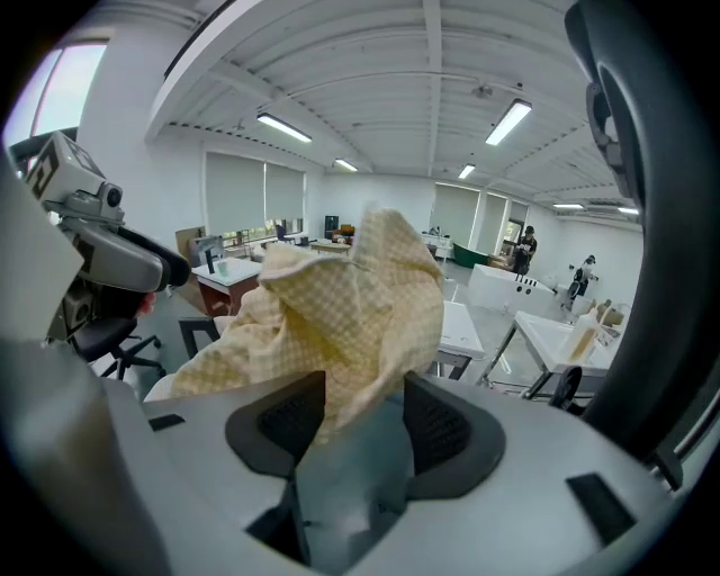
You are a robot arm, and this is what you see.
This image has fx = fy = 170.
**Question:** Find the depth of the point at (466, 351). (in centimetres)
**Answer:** Roughly 55.2cm.

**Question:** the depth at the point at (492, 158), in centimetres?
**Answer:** That's 249.6cm.

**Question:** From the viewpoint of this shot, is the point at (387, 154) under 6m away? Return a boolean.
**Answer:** True

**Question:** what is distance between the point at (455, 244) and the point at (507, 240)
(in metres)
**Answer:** About 1.973m, straight-line.

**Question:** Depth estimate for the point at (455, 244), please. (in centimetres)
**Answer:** It's about 498.6cm away.

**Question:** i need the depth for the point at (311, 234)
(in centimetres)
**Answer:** 589.4cm from the camera.

